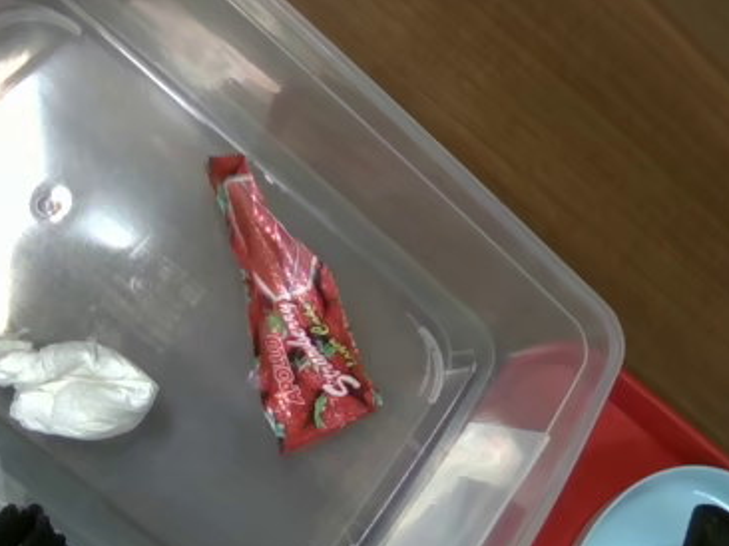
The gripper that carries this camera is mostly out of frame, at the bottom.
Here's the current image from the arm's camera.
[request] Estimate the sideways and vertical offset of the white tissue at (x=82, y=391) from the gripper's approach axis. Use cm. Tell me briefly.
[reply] Go 11.1 centimetres left and 6.4 centimetres down.
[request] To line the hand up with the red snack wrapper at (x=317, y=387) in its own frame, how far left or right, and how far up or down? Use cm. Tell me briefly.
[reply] Move the gripper 2.6 centimetres left and 9.0 centimetres down.
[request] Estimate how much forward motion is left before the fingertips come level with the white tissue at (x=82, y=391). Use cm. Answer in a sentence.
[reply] The gripper's remaining advance to be level with the white tissue at (x=82, y=391) is 13.7 centimetres.
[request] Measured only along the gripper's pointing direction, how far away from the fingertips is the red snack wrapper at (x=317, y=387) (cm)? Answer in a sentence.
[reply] Measured along the approach axis, the fingertips are short of the red snack wrapper at (x=317, y=387) by 18.0 centimetres.
